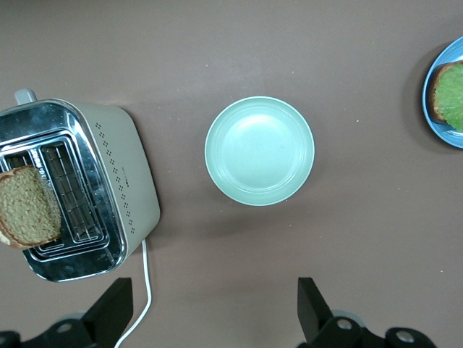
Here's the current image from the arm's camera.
(1) What lateral offset separates the toaster seen at column 84, row 148 from the gripper's fingertips in inches?
Solution: left by 7.2 inches
(2) Work out how much the end effector should move sideways and vertically to point at the mint-green plate seen at column 259, row 151. Measure in inches.
Solution: right by 2.3 inches and up by 3.0 inches
(3) Looking down the gripper's axis, how far ahead of the tips is the toaster seen at column 84, row 148 in inches?
Solution: around 8.1 inches
(4) In this image, is the bread slice seen at column 30, row 209 less than 30 inches from the tips of the fingers? Reply YES or NO.
Solution: YES
(5) How far does the TCP still need to travel forward to reach the level of the mint-green plate seen at column 259, row 151 in inches?
Solution: around 14.6 inches
